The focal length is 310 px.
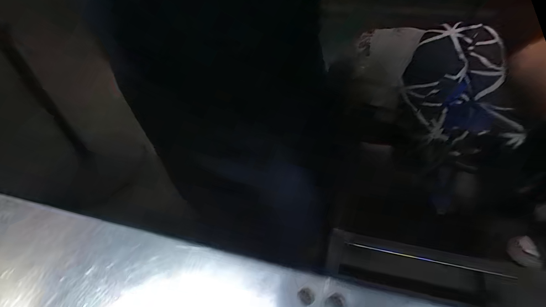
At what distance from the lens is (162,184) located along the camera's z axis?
3.945ft

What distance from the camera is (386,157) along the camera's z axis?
0.494 meters

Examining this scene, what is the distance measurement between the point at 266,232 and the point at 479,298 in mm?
472

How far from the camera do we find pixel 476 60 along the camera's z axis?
22.69 inches

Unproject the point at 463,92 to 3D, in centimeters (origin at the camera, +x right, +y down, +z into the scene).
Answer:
(32.9, -10.5, 53.0)

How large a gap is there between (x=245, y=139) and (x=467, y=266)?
0.566 meters

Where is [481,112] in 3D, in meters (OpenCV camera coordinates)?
(0.335, -0.065, 0.495)

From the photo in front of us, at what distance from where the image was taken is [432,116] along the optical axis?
0.498m

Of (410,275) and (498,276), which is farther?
(410,275)

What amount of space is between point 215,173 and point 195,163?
0.059 m

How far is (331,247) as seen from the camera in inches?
26.06

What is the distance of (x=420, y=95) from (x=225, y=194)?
1.412ft

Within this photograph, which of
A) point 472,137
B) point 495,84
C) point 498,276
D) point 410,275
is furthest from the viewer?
point 410,275

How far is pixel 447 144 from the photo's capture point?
1.518 feet

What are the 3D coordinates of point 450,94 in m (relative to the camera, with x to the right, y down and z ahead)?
(0.305, -0.102, 0.529)

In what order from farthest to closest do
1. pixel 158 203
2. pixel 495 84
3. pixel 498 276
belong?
pixel 158 203 > pixel 498 276 > pixel 495 84

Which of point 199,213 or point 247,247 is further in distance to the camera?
point 199,213

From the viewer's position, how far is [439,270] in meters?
0.857

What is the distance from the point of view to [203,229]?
65.6 centimetres

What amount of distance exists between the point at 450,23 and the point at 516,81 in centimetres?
18.6

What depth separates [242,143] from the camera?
0.706 m

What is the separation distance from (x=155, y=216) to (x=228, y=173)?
60.1cm
